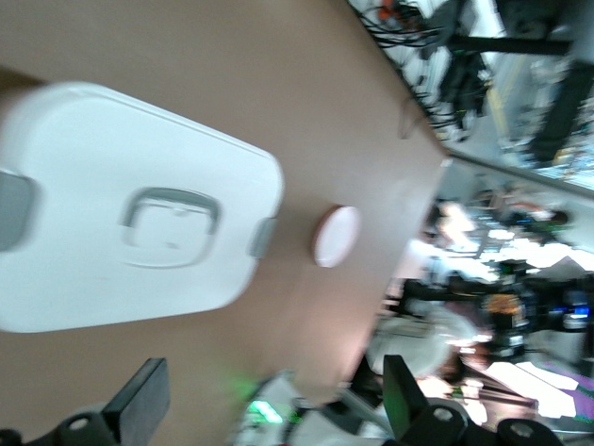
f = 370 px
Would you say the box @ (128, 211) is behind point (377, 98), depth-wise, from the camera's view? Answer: nope
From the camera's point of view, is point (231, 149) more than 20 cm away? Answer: yep
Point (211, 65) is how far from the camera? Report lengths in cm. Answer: around 55.0 cm
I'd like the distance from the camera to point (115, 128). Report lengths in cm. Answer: around 33.4 cm
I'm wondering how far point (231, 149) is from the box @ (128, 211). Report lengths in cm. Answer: around 13.9 cm
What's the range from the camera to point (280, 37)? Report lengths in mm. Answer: around 626 mm
